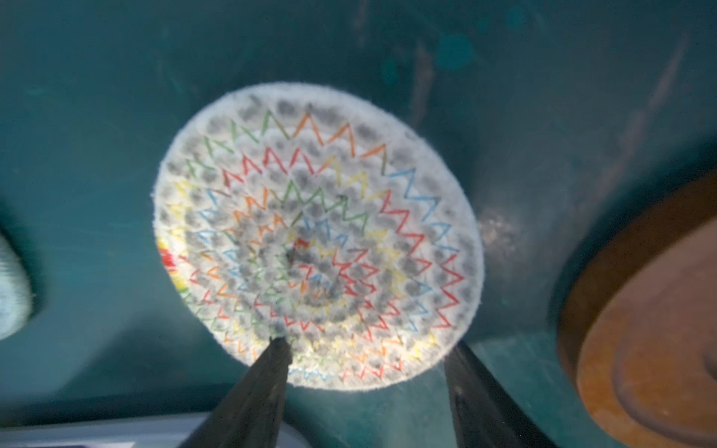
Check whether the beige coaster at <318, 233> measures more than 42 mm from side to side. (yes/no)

Yes.

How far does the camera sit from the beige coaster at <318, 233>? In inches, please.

3.0 in.

